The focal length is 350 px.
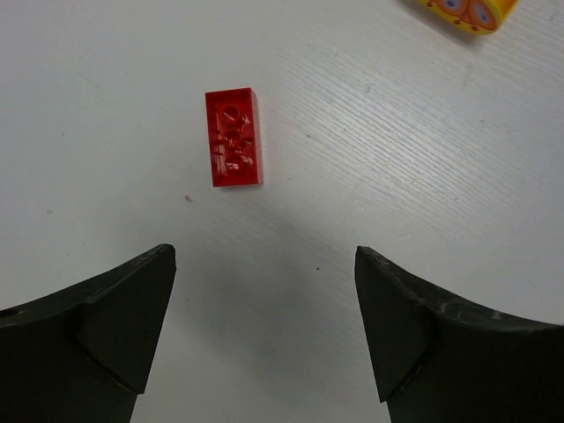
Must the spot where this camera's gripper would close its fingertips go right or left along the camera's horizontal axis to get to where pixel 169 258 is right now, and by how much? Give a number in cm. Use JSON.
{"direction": "left", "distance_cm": 3.9}

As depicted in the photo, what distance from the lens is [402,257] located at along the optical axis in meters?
0.25

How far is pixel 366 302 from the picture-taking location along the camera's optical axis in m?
0.13

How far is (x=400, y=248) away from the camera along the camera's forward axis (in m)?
0.25

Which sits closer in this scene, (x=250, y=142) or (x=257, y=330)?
(x=250, y=142)

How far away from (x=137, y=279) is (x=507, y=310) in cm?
25.0

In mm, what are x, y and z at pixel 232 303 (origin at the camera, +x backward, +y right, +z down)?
(-269, -34, 69)

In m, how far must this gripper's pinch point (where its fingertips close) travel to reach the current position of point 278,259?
0.11

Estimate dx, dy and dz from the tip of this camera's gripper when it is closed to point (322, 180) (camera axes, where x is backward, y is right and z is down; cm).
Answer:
(-10.1, 3.9, -4.2)

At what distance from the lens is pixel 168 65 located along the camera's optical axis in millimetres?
257

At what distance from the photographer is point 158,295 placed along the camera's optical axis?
0.13 m

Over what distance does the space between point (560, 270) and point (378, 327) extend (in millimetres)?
202

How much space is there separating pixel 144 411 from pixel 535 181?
1.144ft

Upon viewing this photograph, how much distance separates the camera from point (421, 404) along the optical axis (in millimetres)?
80

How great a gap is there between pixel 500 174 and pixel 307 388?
210 mm

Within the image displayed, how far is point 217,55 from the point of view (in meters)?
0.25

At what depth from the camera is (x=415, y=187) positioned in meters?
0.24

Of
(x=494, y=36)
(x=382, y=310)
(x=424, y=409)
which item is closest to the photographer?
(x=424, y=409)

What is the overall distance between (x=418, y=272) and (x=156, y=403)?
23.7 centimetres

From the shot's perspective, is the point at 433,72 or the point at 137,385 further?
the point at 433,72

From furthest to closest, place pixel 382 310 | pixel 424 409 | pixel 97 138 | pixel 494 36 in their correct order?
pixel 97 138 > pixel 494 36 > pixel 382 310 > pixel 424 409

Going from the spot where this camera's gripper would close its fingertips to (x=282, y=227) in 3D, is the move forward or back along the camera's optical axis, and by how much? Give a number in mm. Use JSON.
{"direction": "forward", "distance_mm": 108}

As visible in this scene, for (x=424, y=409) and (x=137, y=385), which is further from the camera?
(x=137, y=385)

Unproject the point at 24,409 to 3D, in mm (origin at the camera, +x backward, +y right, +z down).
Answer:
(-66, -49, 38)

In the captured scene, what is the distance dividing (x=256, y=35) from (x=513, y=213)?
21.8 centimetres

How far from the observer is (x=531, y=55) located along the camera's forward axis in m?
0.22

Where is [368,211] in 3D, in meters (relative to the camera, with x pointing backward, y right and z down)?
(-0.248, 0.067, -0.003)
